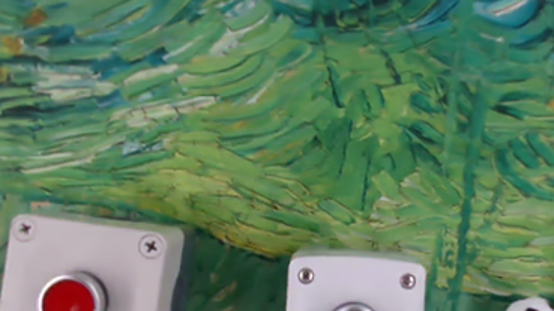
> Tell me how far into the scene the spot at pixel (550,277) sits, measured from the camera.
0.397 m, roughly.
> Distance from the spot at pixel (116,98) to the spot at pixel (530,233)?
0.265 m
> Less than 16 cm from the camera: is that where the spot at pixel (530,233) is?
no
